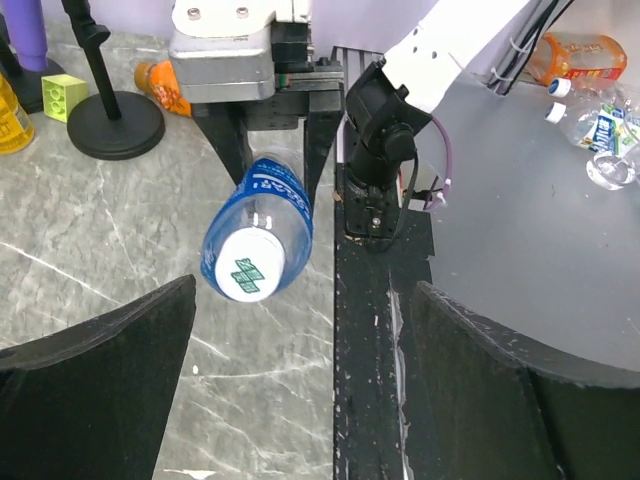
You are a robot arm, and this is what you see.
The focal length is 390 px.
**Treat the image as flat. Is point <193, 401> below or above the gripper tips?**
below

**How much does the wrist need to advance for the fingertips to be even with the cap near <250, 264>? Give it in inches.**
0.9

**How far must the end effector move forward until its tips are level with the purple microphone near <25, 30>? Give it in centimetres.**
31.2

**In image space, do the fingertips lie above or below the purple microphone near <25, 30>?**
below

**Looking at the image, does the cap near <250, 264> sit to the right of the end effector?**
no

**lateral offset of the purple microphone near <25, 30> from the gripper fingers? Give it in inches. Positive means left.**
+11.1

